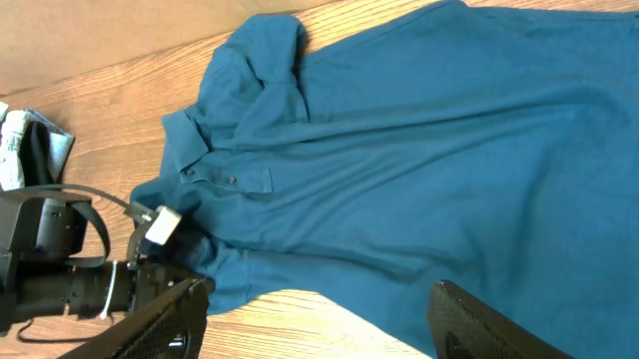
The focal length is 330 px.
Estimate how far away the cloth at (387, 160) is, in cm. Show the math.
Real size ≈ 38.1 cm
Edge pixels: (384, 329), (390, 22)
Size in the image = sqrt((390 - 384)^2 + (329 - 22)^2) = 307 px
Depth = focal length * real size / size in the image = 330 * 38.1 / 307 = 41.0 cm
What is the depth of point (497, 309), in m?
0.333
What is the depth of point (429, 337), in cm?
35.1
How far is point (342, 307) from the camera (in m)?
0.393
